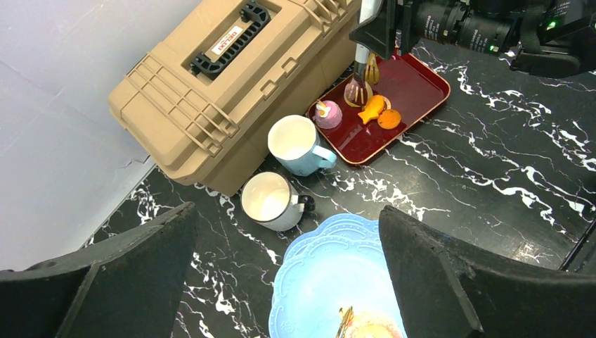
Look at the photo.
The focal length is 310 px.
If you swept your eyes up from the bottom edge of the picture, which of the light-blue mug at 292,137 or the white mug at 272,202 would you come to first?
the white mug
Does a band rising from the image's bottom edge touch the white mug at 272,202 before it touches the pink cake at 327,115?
yes
